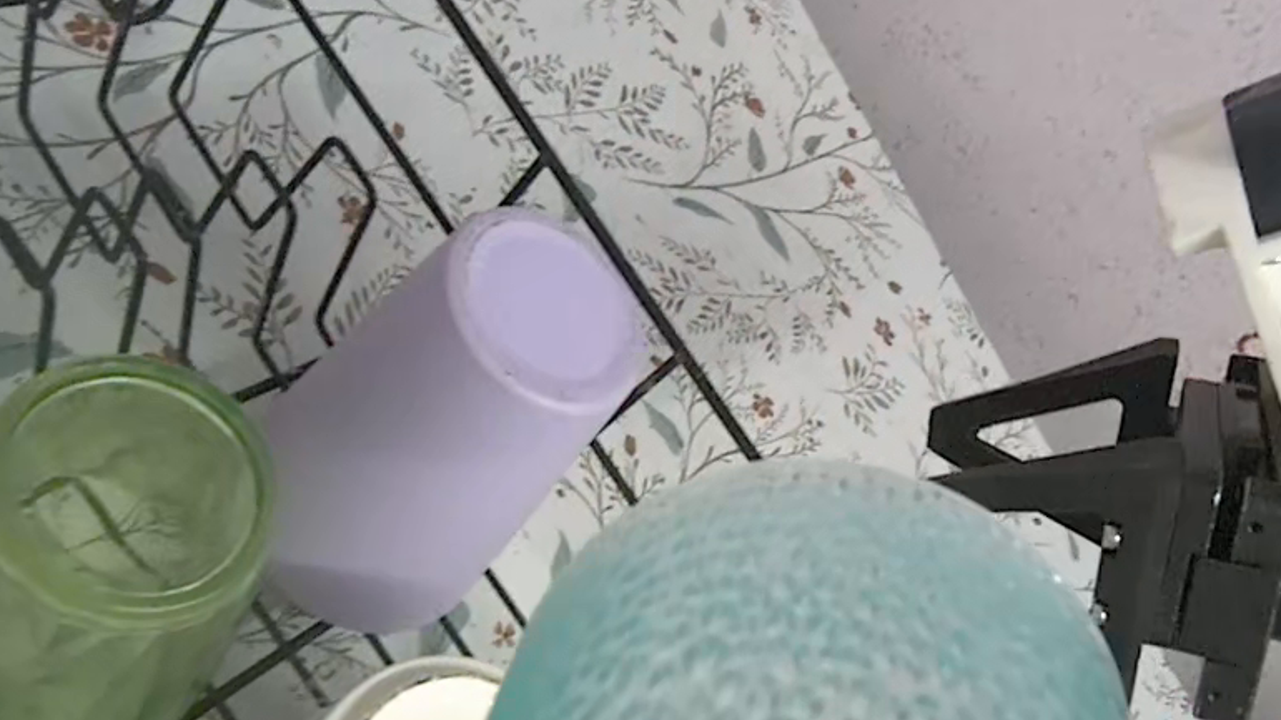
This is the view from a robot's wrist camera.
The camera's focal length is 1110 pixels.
If paint floods the photo upward from the bottom, does the lilac tumbler located at (428, 433) stay clear of it longer than the frosted tumbler located at (84, 544)?

yes

Reading across the image the way English is read, which one comes later, the lilac tumbler located at (428, 433) or the frosted tumbler located at (84, 544)?

the lilac tumbler

Suppose a sheet of paper hides the photo's right half. Would most of the lilac tumbler located at (428, 433) be hidden?

no

